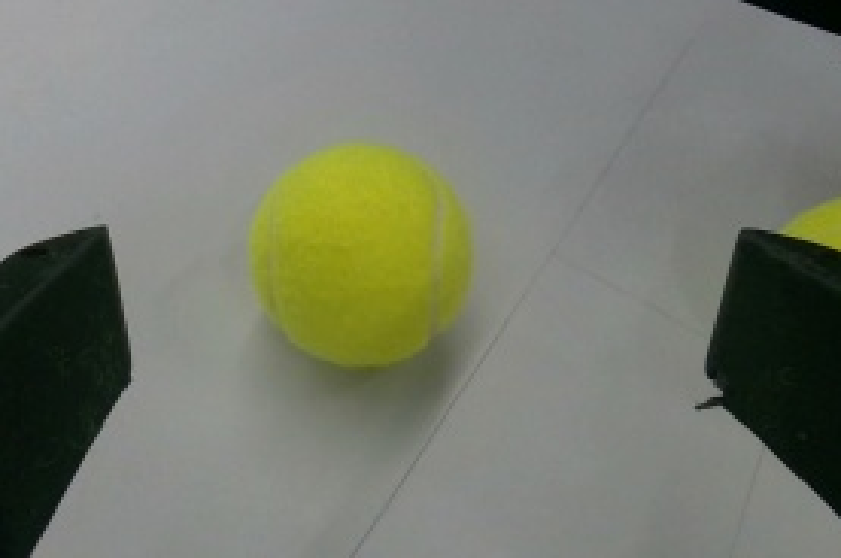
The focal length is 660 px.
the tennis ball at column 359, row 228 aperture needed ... 6.2 cm
